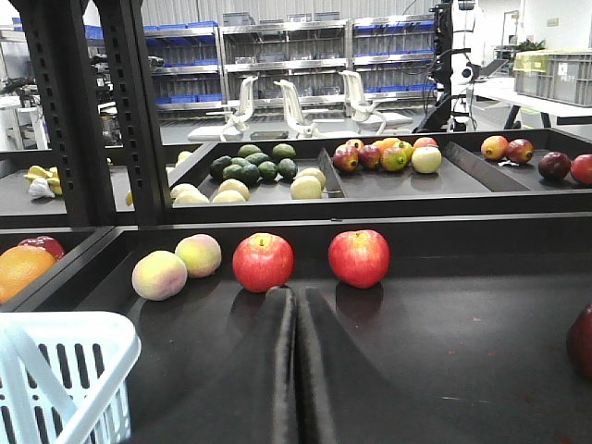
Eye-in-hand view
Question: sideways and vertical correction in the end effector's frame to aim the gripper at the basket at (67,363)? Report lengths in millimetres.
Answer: 199 millimetres to the left / 207 millimetres down.

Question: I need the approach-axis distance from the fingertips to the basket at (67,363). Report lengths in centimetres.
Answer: 23.6 centimetres.

